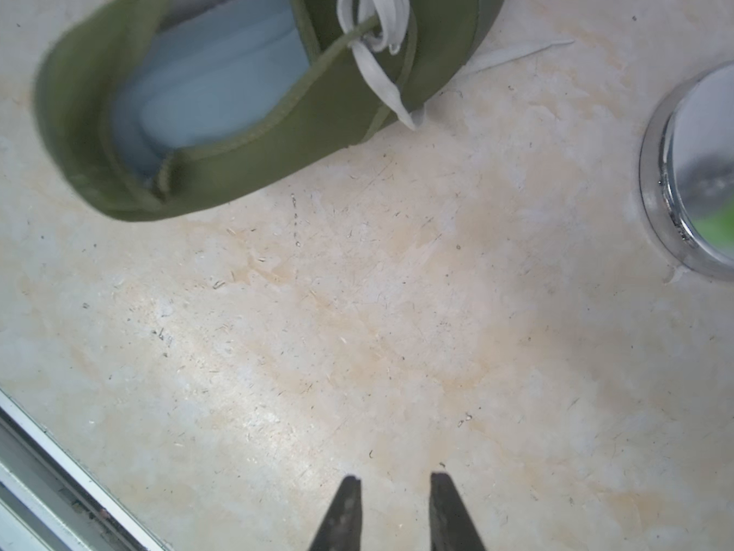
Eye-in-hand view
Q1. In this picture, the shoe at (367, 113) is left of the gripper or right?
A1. left

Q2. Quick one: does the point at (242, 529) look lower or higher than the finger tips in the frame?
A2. lower

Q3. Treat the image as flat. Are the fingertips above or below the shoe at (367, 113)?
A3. below

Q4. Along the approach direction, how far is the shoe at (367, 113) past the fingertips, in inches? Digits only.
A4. 6.0

